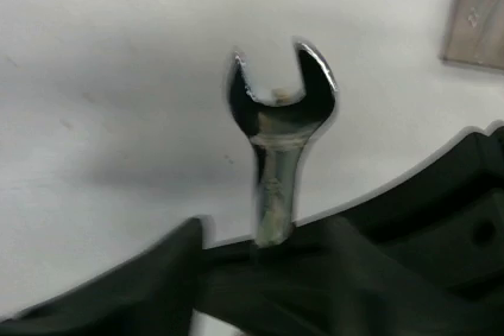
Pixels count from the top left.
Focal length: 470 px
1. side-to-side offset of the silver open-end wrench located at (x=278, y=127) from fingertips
right 4 mm
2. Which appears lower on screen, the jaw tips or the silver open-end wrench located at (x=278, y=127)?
the jaw tips
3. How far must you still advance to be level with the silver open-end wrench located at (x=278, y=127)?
7 mm
